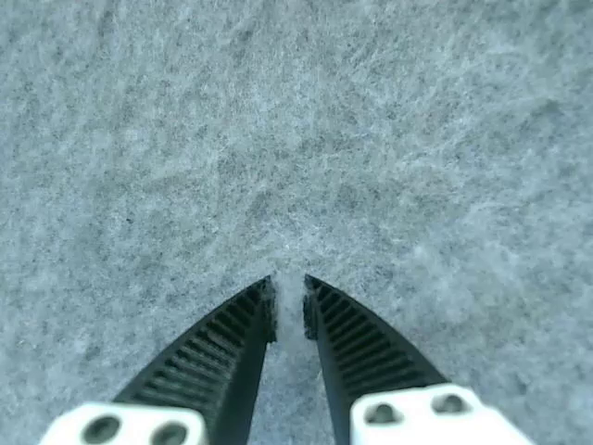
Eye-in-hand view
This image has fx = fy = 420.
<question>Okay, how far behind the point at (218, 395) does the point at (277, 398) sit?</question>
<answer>Roughly 2.1 inches</answer>
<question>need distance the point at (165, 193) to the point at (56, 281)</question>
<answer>Roughly 2.3 inches</answer>
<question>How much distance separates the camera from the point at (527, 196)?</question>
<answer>Roughly 4.7 inches</answer>
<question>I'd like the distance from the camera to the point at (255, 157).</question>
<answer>Roughly 5.5 inches</answer>
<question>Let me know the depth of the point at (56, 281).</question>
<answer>Roughly 6.3 inches</answer>
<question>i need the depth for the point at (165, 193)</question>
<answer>Roughly 5.9 inches</answer>
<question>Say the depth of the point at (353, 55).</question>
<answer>Roughly 5.2 inches</answer>
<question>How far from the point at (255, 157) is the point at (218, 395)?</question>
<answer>Roughly 3.2 inches</answer>
